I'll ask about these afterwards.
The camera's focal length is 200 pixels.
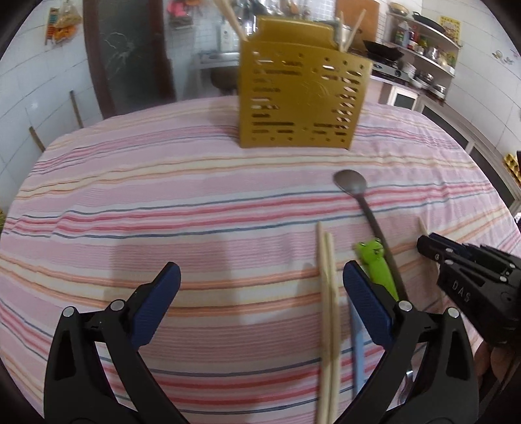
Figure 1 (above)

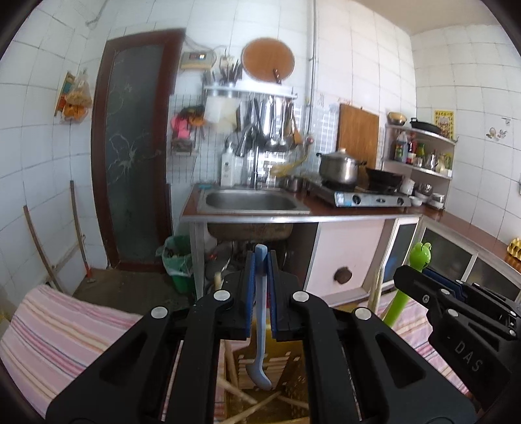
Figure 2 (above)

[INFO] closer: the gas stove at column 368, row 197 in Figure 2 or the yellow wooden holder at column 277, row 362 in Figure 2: the yellow wooden holder
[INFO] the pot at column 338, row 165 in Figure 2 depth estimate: 103.9 centimeters
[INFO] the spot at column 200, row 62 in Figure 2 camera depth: 99.8 centimeters
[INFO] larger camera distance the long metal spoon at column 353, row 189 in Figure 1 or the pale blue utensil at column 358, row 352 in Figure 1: the long metal spoon
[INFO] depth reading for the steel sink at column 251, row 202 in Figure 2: 101.7 centimeters
